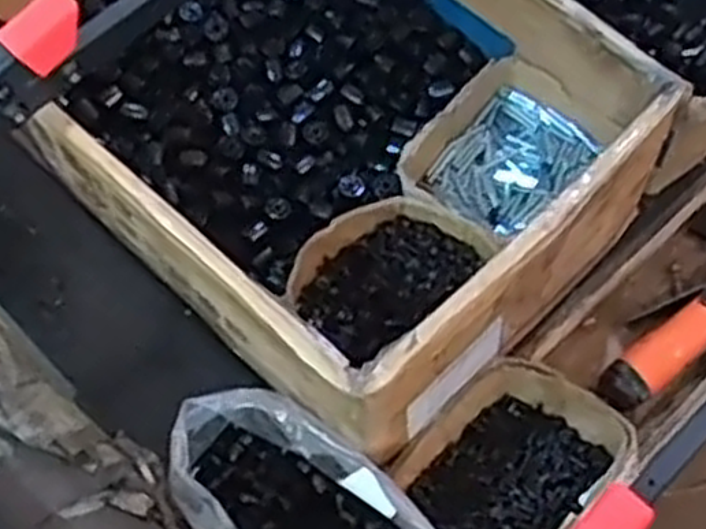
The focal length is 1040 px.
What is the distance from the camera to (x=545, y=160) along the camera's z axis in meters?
0.869

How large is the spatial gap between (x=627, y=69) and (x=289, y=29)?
319 mm

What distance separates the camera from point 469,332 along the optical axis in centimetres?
69.8

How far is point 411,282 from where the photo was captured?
2.637 feet

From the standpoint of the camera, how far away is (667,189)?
875 mm

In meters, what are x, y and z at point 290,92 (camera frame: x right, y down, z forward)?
(-0.055, -0.153, 0.930)

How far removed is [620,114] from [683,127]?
0.169 feet

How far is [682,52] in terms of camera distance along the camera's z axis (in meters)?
0.923

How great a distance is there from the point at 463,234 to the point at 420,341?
174 millimetres

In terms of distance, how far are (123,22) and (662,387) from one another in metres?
0.561

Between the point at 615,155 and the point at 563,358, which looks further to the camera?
the point at 563,358

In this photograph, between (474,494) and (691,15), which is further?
(691,15)

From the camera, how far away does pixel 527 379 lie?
2.609ft

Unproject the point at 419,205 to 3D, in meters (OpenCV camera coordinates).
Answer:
(0.053, -0.046, 0.818)

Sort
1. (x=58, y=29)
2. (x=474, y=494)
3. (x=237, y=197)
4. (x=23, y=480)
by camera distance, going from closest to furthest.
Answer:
(x=23, y=480), (x=58, y=29), (x=474, y=494), (x=237, y=197)

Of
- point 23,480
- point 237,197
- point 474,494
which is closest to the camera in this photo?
point 23,480

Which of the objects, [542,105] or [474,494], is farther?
[542,105]

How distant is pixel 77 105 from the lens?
35.74 inches

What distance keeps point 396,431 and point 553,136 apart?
0.309 m

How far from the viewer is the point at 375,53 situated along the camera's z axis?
3.023 feet

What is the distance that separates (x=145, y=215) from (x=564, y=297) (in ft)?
1.135

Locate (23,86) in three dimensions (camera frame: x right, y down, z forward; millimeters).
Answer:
(-218, -118, 702)

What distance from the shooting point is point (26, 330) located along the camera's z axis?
2.970ft
